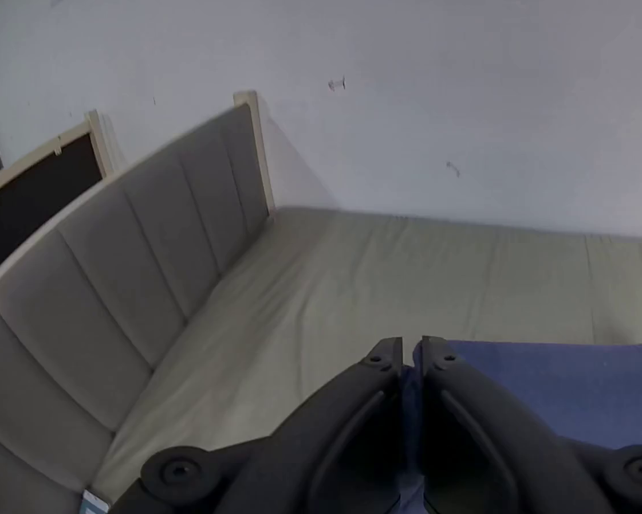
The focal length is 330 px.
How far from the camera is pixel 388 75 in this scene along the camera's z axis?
73.4cm

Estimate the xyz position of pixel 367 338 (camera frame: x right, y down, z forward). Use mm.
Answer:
(88, 167, 649)

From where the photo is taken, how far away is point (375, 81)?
75.7cm

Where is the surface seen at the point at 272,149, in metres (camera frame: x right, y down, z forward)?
(-0.162, -0.332, 0.998)

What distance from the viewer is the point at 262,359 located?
646 millimetres

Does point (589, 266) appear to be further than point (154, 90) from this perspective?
No

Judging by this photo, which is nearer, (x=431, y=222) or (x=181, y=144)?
(x=181, y=144)

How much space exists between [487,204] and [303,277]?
0.569 metres

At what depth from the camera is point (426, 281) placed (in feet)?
2.449

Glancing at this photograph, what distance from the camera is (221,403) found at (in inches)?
22.76

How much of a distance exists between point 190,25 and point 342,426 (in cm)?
114.5

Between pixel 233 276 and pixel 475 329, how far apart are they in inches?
23.59

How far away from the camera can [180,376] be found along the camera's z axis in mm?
632

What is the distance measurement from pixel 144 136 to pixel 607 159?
163.3 centimetres

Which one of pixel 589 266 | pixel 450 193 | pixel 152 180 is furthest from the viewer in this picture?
pixel 450 193

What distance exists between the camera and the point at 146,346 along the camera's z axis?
63.3cm

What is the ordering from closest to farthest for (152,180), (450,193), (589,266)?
(152,180)
(589,266)
(450,193)

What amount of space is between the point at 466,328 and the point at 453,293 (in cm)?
10.4

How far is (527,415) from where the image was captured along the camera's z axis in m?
0.061

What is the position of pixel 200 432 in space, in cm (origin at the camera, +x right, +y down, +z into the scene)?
(-23.5, 31.8, 53.5)

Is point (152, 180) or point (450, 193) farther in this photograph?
point (450, 193)

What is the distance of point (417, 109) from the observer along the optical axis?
76.3cm

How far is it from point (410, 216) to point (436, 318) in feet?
1.301
